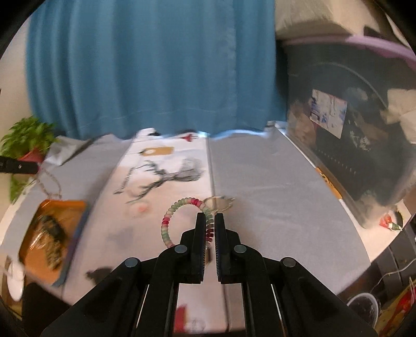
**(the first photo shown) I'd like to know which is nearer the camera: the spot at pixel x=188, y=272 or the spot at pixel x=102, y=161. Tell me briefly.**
It's the spot at pixel x=188, y=272.

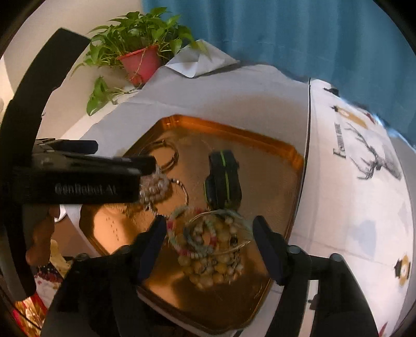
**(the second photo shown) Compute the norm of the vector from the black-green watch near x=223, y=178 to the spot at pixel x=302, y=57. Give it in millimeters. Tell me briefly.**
508 millimetres or so.

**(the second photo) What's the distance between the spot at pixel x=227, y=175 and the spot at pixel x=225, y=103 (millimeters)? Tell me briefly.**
The distance is about 245 millimetres.

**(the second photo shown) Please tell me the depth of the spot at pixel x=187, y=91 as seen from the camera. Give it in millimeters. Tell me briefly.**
Roughly 386 millimetres.

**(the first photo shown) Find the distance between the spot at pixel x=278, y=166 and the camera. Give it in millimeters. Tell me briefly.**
462 millimetres from the camera.

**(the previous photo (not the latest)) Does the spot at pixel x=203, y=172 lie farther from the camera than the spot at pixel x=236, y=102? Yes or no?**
no

